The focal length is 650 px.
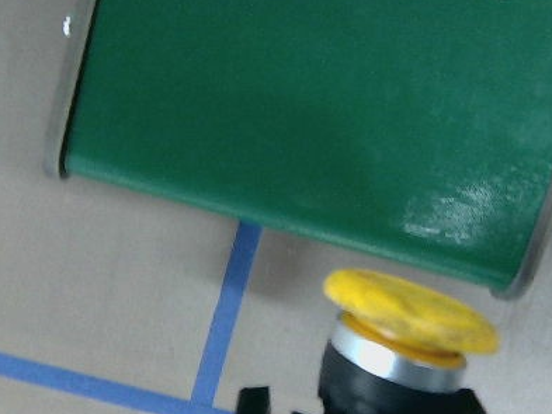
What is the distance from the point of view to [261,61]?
197mm

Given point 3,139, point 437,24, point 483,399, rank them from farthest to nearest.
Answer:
point 483,399, point 3,139, point 437,24

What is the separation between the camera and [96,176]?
7.93 inches

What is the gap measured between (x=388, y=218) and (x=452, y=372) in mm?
67

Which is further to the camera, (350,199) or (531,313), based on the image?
(531,313)

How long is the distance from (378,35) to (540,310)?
0.535 feet

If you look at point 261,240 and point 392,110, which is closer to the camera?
point 392,110

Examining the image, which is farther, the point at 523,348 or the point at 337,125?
the point at 523,348

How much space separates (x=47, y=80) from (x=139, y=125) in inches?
3.59

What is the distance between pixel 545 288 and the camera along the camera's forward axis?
0.289m

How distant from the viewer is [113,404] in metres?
0.294

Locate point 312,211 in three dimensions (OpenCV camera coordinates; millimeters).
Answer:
(12, 1, 204)

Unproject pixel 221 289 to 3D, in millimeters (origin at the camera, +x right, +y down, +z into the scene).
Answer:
(-24, 36, 285)

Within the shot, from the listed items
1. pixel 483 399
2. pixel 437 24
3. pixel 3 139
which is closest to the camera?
pixel 437 24

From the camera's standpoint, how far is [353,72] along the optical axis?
0.651ft

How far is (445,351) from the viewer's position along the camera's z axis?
152mm

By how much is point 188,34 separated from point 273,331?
14.5 centimetres

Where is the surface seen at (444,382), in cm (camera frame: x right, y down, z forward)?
(3.8, 4.0, 14.8)

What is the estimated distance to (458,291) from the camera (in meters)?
0.286

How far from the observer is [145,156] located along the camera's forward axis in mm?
200

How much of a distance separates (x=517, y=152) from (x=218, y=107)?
9.6 cm

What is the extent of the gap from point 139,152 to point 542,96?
5.01 inches

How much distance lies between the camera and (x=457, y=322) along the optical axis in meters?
0.151
